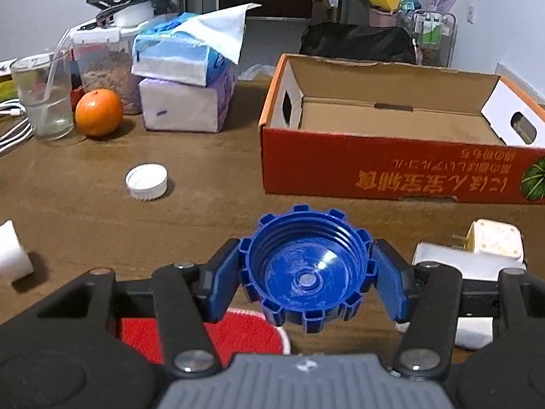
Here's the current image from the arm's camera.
[request] If the photo were cut along a vertical line running between the blue cap at x=309, y=266 and the orange at x=99, y=112, which piece would hold the blue cap at x=309, y=266, the left or right one?
[reply] right
[request] In the camera's view, should the gripper head left or right to get from the blue cap at x=309, y=266 to the orange at x=99, y=112?
[reply] left
[request] If an editor dragged the two together until they overlapped, respecting occlusion by depth, which of the blue cap at x=309, y=266 or the orange at x=99, y=112 would stay fully visible?
[reply] the blue cap
[request] Is the sign of range_to(the blue cap at x=309, y=266) minus range_to(the orange at x=99, y=112) positive or negative?
[reply] negative
[request] If a loop walks image rows from top to bottom, which of the blue cap at x=309, y=266 or the orange at x=99, y=112 does it hit last?
[reply] the blue cap
[request] Suppose the cardboard box at x=429, y=145 gets nudged to the left in the picture; would it end up more centred?
[reply] yes
